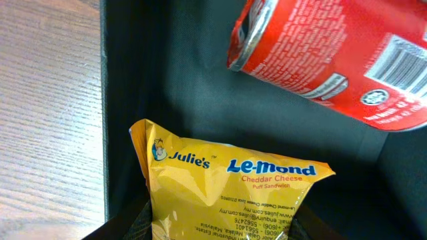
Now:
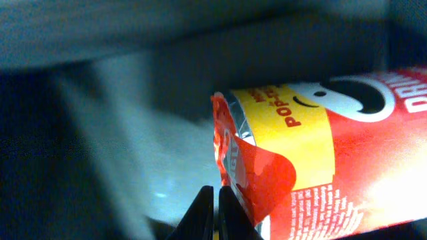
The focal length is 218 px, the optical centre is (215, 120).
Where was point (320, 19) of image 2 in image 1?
out of view
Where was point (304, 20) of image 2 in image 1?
out of view
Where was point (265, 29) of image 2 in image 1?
out of view
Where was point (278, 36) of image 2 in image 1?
out of view
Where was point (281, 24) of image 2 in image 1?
out of view
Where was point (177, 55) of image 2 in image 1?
out of view
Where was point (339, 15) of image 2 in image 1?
out of view
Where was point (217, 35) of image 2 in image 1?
out of view
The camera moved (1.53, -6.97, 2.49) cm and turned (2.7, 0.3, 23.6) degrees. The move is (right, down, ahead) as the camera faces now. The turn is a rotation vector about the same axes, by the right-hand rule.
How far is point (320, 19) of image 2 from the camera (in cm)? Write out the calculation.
In image 1: out of view, so can't triangulate
Depth by eye ≈ 11.9 cm
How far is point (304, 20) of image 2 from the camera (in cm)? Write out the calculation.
In image 1: out of view, so can't triangulate
Depth by eye ≈ 11.8 cm
